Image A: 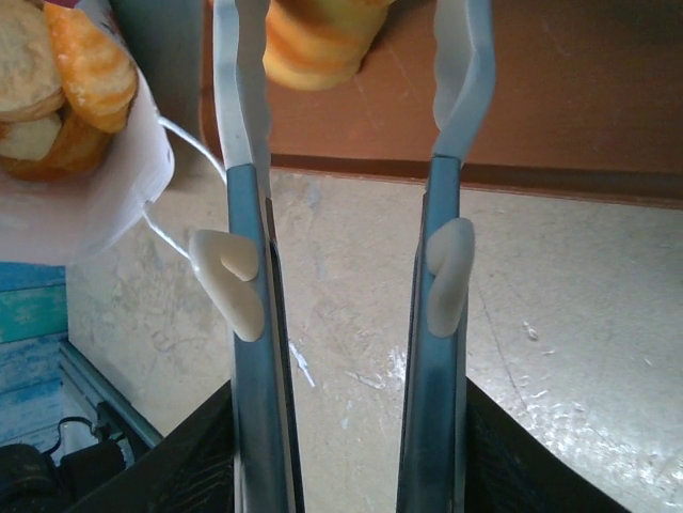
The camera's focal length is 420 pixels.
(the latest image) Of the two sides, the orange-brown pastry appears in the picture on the left.
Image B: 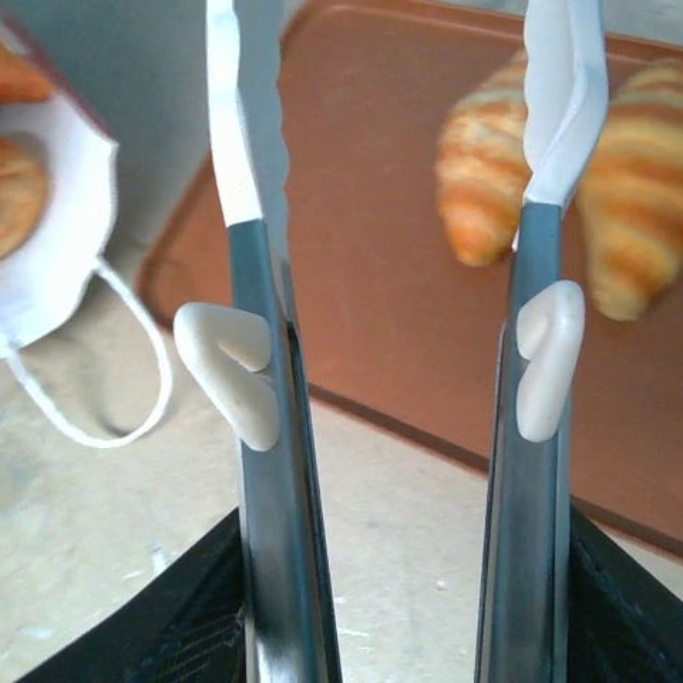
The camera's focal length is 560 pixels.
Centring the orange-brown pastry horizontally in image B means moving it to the left.
